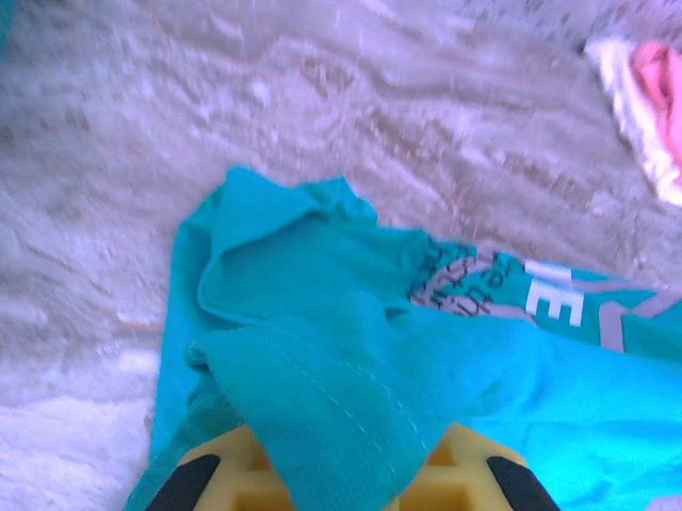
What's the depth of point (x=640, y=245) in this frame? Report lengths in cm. 46.8 centimeters from the camera.
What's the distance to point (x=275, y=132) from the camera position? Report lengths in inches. Close to 13.7 inches.
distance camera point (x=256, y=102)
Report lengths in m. Looks like 0.351 meters.
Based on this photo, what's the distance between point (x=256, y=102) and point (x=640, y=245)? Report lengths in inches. I get 17.4 inches.
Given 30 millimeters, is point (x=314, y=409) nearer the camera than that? no
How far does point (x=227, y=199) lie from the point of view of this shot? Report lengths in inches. Roughly 11.2 inches from the viewpoint.
